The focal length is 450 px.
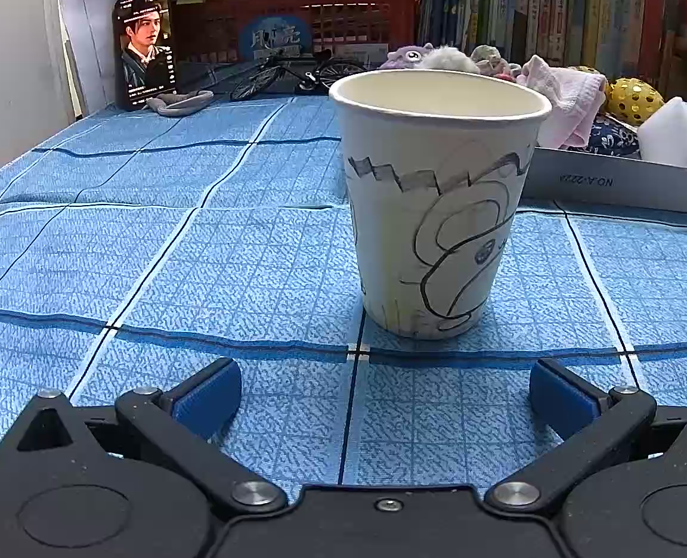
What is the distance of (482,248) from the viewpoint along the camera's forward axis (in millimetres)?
145

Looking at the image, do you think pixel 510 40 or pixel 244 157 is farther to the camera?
pixel 510 40

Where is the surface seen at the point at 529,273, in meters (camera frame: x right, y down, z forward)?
(0.089, -0.002, 0.200)

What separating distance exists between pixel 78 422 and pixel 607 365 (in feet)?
0.573

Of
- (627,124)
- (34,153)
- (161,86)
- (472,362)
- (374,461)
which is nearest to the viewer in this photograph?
(374,461)

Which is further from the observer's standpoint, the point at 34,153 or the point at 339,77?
the point at 339,77

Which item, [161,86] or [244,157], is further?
[161,86]

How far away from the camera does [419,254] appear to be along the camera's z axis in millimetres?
144

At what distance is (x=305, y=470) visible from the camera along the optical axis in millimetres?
128

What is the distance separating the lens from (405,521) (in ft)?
0.184

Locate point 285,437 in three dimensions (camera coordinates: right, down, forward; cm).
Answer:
(-1.9, 5.2, 13.8)

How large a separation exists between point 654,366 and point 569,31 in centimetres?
56.3

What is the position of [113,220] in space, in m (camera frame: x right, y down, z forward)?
(-0.147, -0.035, 0.255)

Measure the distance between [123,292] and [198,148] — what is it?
0.602 ft

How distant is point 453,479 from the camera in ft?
0.404

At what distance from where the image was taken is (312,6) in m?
0.498

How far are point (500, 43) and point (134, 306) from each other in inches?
22.40

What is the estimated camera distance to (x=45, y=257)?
0.738 ft

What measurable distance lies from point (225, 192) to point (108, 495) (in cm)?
24.1

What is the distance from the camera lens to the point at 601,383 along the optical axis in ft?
0.477

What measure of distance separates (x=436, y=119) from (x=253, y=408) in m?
0.110

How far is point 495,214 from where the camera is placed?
0.449 feet

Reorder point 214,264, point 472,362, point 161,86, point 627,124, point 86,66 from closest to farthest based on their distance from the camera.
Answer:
point 472,362 → point 214,264 → point 627,124 → point 86,66 → point 161,86
